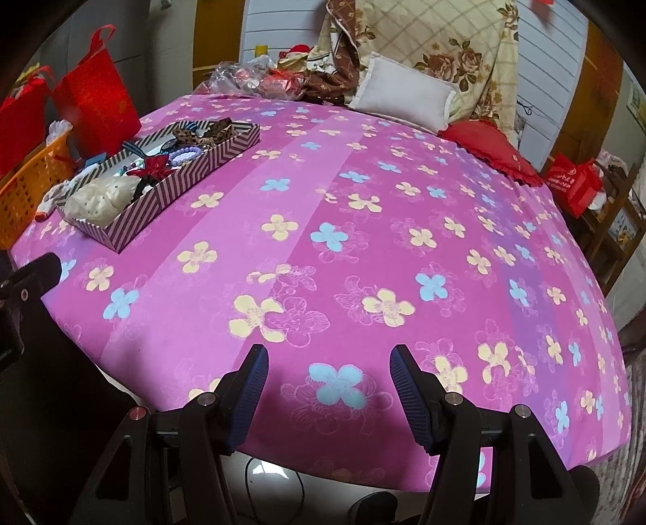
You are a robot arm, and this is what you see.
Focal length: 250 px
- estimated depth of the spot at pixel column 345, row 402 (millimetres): 158
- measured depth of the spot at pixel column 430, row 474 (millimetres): 128
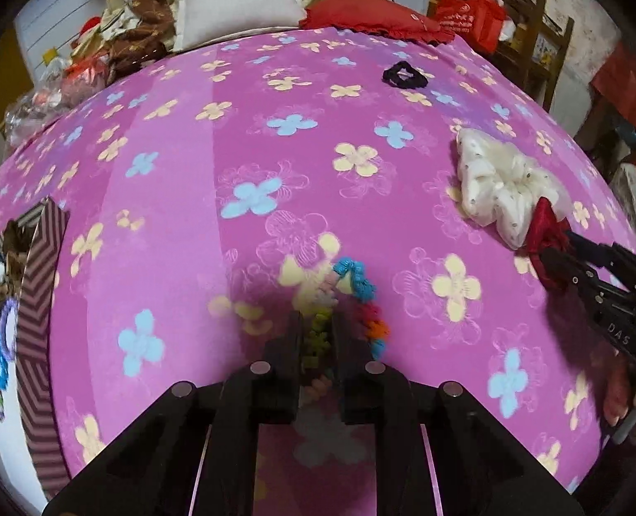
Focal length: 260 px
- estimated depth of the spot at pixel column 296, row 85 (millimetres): 252
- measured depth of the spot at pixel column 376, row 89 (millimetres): 255
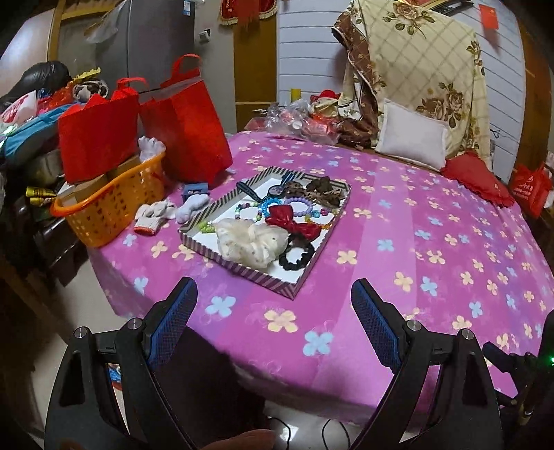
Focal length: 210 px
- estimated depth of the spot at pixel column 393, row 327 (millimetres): 69
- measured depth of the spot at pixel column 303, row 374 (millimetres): 200
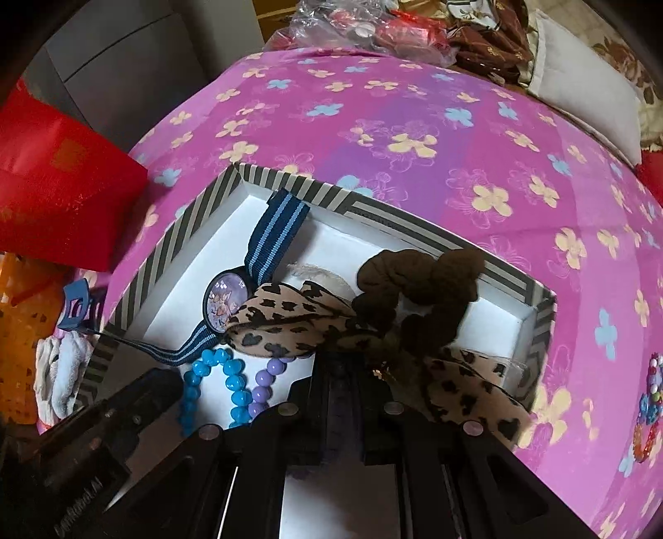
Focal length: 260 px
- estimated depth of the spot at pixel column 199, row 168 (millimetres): 229
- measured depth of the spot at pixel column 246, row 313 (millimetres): 117
